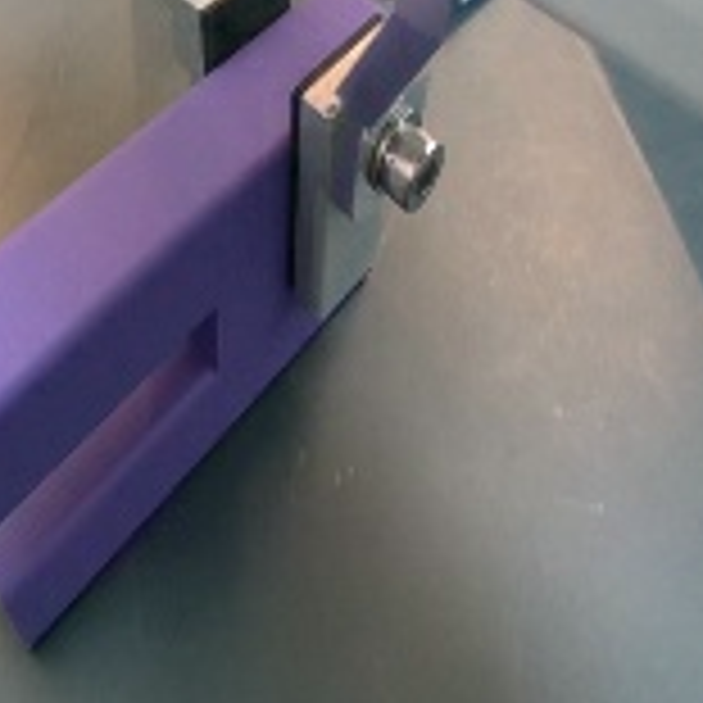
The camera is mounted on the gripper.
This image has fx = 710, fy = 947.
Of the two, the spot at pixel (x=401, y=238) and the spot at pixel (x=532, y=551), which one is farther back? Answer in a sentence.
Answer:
The spot at pixel (x=401, y=238) is farther.
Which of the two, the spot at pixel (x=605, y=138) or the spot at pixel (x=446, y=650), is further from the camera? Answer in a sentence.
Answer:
It's the spot at pixel (x=605, y=138).
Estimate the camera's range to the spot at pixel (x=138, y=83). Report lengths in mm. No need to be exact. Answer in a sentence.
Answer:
The depth is 198 mm.
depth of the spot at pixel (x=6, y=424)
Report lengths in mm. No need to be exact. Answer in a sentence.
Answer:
Its depth is about 103 mm.
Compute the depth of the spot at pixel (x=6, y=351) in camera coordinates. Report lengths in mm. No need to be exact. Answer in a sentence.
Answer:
The spot at pixel (x=6, y=351) sits about 104 mm away.
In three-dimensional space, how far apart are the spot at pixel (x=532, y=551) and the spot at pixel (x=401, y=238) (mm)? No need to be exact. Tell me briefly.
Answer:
66 mm or so.
